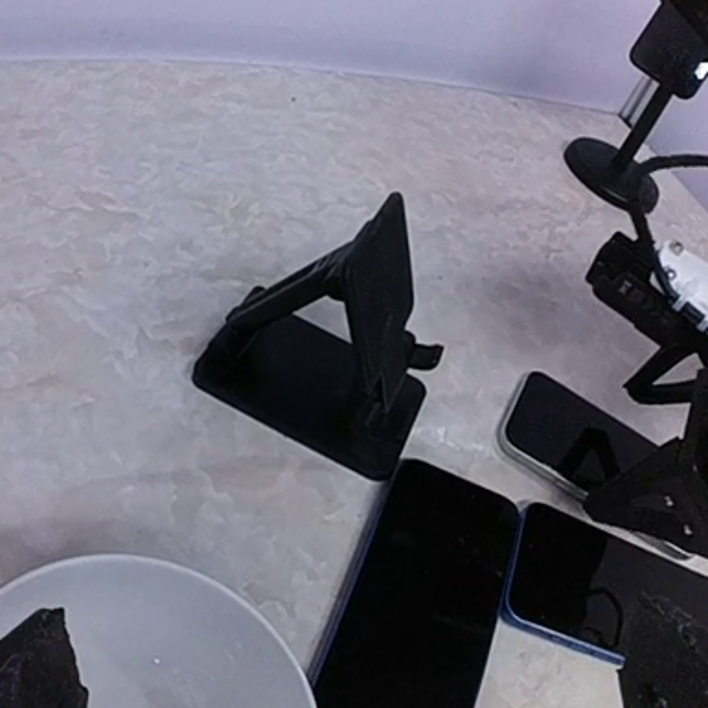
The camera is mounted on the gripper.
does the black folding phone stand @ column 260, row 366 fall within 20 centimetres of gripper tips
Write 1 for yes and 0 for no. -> 0
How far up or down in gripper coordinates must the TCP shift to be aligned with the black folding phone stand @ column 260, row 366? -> down 8.2 centimetres
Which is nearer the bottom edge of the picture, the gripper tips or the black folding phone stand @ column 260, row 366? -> the gripper tips
